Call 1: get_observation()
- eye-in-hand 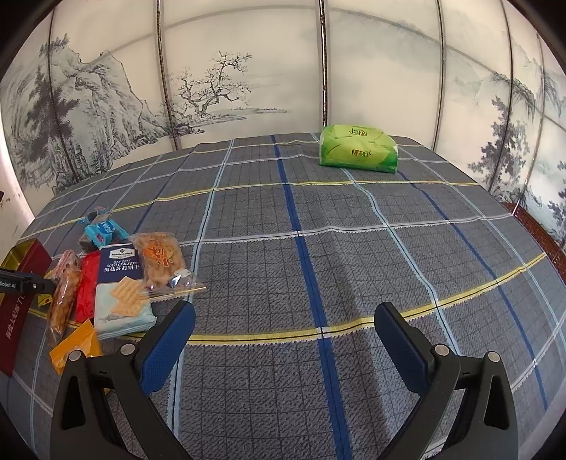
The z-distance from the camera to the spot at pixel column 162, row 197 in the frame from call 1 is 302 mm.
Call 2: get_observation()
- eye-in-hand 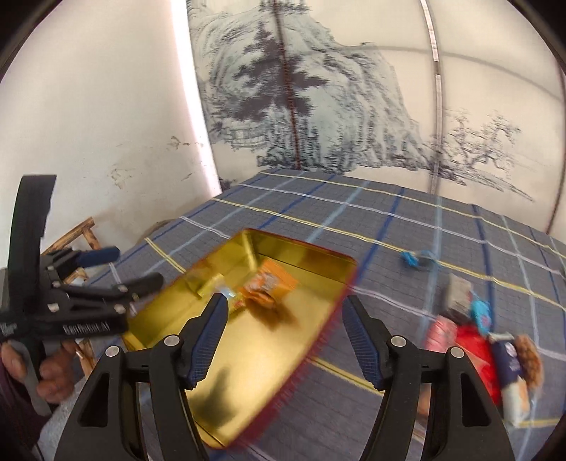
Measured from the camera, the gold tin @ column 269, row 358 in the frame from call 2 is 203 mm away.
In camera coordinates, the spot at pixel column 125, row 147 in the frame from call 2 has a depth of 705 mm.
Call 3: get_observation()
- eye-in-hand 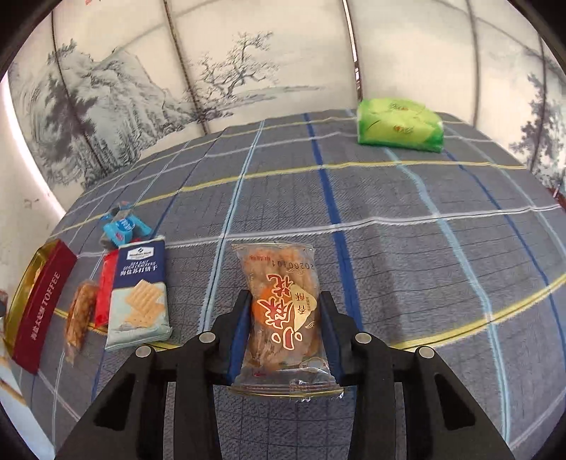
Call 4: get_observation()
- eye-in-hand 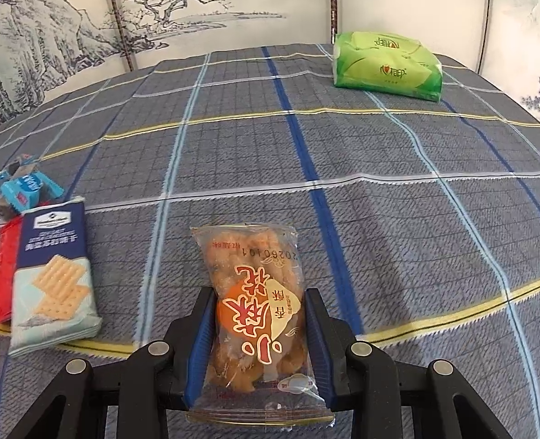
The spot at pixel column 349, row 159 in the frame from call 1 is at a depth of 327 mm.
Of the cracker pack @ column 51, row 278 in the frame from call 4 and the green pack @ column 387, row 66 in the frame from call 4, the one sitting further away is the green pack.
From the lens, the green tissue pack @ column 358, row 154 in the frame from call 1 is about 319 mm away.
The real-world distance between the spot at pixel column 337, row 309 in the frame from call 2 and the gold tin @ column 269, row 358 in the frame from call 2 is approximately 88 mm.
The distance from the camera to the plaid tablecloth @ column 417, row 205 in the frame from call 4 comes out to 173 mm.
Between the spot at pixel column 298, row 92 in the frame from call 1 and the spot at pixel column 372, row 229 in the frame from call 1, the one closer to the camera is the spot at pixel column 372, row 229 in the frame from call 1.
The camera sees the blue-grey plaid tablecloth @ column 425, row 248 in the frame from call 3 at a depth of 149 mm.
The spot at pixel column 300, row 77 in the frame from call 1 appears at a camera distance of 516 mm.
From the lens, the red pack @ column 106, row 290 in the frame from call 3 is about 165 mm away.
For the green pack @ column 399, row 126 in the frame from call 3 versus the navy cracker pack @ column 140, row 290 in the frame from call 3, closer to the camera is the navy cracker pack.
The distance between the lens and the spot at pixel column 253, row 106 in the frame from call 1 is 568 mm.
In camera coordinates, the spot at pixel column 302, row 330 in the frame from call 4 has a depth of 104 mm.
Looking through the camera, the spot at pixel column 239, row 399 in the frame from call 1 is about 108 mm away.
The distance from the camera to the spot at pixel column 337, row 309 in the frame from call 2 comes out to 200 mm.
